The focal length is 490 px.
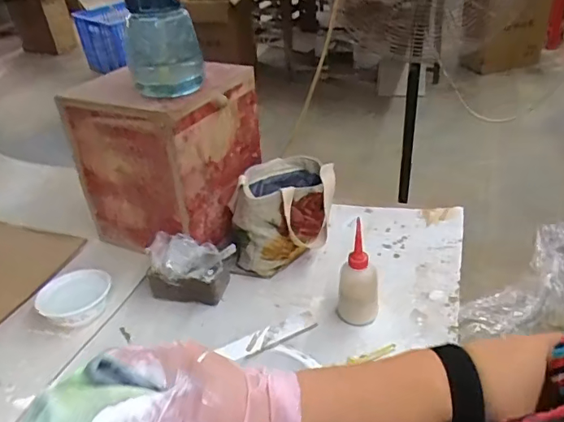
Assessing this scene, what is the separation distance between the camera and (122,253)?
957mm

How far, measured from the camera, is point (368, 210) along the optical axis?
1.026 meters

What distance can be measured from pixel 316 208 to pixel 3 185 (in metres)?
0.843

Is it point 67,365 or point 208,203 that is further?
point 208,203

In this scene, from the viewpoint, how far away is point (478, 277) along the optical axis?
1.708 metres

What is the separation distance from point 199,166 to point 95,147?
18.5 cm

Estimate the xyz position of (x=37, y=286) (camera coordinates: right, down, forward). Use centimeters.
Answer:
(-42.5, 13.1, 85.6)

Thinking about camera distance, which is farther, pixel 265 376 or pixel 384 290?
pixel 384 290

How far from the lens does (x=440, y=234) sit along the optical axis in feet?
3.042

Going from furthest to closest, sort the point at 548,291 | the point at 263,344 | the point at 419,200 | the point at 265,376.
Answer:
1. the point at 419,200
2. the point at 548,291
3. the point at 263,344
4. the point at 265,376

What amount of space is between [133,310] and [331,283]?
0.340 meters

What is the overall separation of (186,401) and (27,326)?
62.7cm

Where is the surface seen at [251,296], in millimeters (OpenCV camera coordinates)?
(-51, 145, 831)

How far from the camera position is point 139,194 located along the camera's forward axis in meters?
0.859

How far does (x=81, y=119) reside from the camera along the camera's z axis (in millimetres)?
822

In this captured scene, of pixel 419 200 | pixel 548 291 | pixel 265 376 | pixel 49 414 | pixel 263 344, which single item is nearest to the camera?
pixel 49 414

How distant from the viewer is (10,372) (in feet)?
2.386

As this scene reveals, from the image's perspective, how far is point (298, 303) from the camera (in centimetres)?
81.8

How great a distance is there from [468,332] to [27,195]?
129.0cm

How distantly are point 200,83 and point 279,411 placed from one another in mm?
605

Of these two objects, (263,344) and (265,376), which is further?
(263,344)

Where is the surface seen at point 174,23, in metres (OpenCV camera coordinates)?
(-0.168, -0.292, 0.767)

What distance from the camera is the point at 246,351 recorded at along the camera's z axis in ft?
2.016
